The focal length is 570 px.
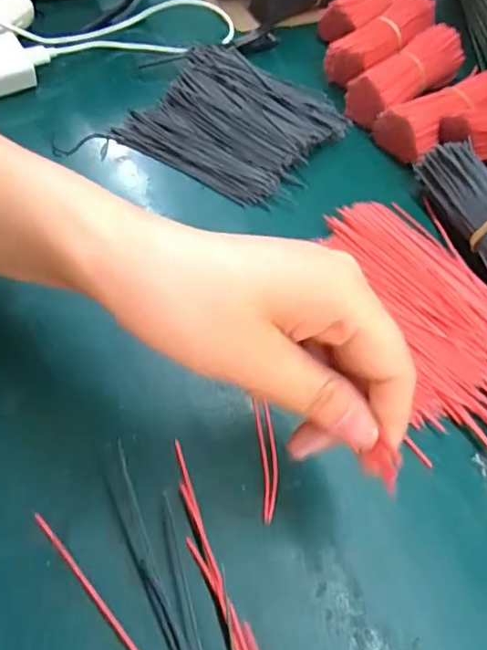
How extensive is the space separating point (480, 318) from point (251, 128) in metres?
0.20

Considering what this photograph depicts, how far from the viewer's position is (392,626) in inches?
9.38

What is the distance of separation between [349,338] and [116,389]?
0.14 meters

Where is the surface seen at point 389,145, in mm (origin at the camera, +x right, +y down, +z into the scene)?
(105, -129, 398)

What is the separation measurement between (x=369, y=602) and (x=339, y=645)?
2.1 cm

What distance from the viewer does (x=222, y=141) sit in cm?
38.7

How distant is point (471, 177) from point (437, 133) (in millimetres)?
53

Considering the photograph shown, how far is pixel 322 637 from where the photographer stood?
0.772 feet

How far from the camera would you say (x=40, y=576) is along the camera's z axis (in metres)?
0.24

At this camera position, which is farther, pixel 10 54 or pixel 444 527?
pixel 10 54

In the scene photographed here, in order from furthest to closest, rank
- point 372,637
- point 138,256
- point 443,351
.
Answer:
point 443,351, point 372,637, point 138,256

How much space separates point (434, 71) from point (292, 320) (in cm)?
34.5

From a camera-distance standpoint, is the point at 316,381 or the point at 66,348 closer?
the point at 316,381

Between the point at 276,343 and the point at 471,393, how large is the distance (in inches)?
5.66

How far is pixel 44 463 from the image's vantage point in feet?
0.88

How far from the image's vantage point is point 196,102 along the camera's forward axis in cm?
40.5

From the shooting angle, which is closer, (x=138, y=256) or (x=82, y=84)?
(x=138, y=256)

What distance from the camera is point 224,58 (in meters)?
0.42

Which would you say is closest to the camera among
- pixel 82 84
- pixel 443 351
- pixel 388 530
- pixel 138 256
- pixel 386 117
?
pixel 138 256

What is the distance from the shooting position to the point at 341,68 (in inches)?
17.17

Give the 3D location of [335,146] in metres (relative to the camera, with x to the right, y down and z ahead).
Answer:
(0.068, -0.132, 0.409)

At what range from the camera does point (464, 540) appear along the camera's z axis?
25.7 cm

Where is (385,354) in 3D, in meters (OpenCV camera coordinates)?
(0.048, 0.009, 0.190)
